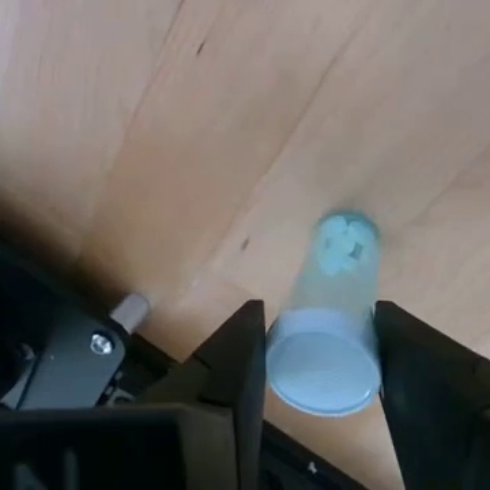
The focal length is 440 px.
1. To grasp the pale green bottle, what opening width is needed, in millimetres?
22
2. From the camera, how far is the pale green bottle, in millimetres?
92
